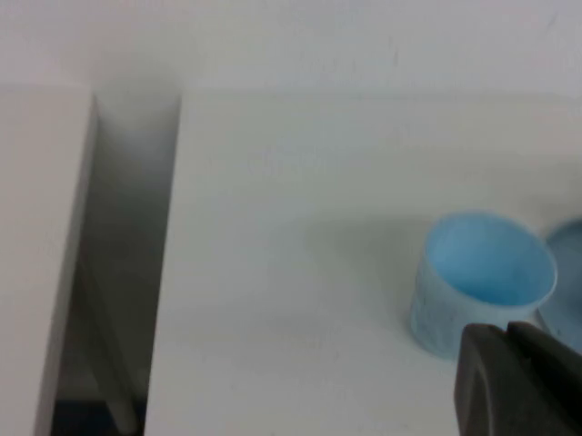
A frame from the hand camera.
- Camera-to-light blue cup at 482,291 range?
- 386 mm
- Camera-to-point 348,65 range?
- 580 mm
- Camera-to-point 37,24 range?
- 524 mm
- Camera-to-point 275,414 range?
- 358 mm
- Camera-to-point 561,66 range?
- 599 mm
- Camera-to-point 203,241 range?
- 455 mm
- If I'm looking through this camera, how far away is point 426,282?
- 349 mm
